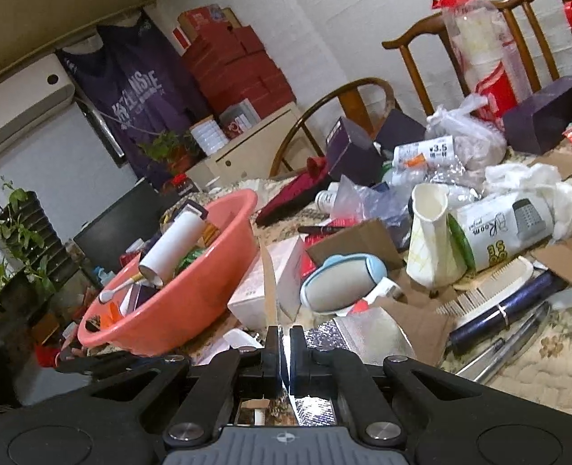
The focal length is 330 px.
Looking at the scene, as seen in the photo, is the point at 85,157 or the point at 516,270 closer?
the point at 516,270

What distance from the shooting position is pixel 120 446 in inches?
1.74

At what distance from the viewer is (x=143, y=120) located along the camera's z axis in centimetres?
179.0

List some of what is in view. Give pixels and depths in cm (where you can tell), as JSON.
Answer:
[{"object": "flowered tablecloth", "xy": [567, 357], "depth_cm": 14.2}, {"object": "blue lint roller", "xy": [338, 285], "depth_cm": 30.2}, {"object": "brown cardboard sheet", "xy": [270, 285]}]

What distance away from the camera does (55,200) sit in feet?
5.09

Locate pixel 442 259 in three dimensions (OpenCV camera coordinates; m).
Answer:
(0.121, 0.019, 0.241)

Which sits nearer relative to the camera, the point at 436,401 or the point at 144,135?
the point at 436,401

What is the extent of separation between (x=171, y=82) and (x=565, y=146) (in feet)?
6.64

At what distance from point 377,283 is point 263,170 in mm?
1303

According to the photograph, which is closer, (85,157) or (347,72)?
(347,72)

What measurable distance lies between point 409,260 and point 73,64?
202.9 cm

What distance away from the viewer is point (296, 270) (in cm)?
38.4

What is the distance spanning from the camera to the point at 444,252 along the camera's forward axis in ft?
0.79

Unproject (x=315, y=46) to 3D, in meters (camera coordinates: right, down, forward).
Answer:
(0.146, -0.928, 1.495)

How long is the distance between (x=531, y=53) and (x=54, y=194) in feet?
7.70

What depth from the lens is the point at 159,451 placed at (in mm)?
46

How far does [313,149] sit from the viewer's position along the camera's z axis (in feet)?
5.54

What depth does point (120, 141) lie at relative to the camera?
1.76 meters
